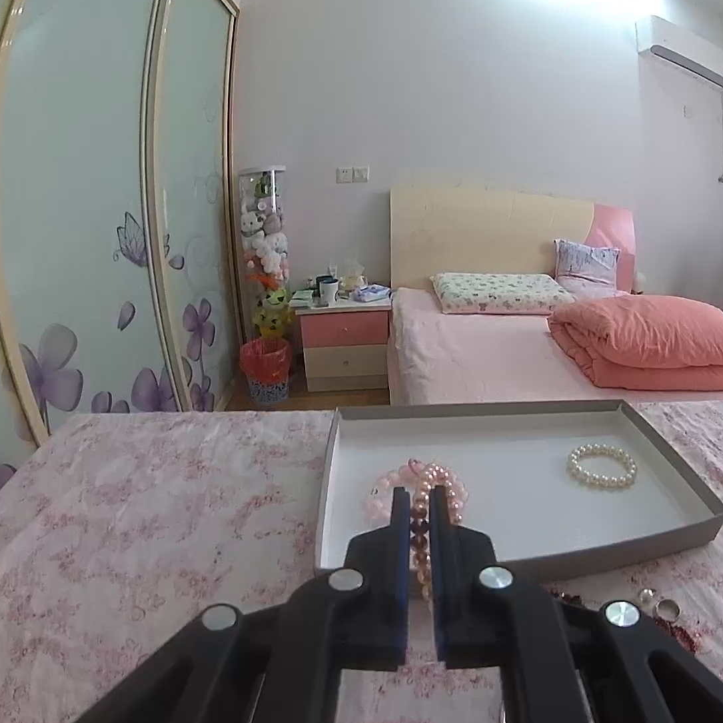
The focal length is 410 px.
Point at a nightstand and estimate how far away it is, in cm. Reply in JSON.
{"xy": [344, 338], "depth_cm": 196.1}
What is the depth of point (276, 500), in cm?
32.9
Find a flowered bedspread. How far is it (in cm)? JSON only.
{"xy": [133, 522], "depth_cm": 28.3}
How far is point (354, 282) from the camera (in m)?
2.041
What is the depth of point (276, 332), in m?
2.030
